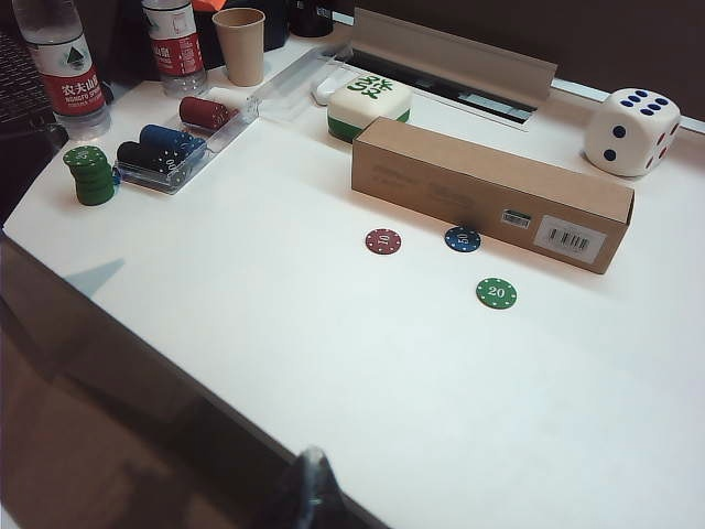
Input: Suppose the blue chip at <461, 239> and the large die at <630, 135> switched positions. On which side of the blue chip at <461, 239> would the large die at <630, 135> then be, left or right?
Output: left
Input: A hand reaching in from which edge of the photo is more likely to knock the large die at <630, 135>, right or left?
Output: right
